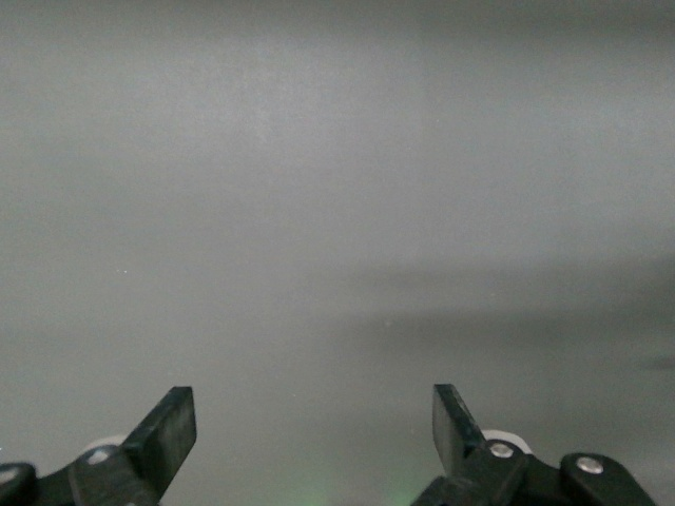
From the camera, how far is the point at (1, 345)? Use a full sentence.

Measured from the camera, the point at (1, 345) is 0.614 m away.

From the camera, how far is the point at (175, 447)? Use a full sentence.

Measured from the camera, the point at (175, 447) is 0.134 m away.

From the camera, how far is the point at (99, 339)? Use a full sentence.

Measured from the camera, the point at (99, 339) is 0.608 m away.

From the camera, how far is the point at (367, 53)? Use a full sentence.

Measured from the camera, the point at (367, 53) is 0.523 m away.

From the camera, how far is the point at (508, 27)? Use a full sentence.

Measured from the camera, the point at (508, 27) is 0.513 m away.

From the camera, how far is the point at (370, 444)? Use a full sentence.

Measured from the camera, the point at (370, 444) is 0.633 m away.

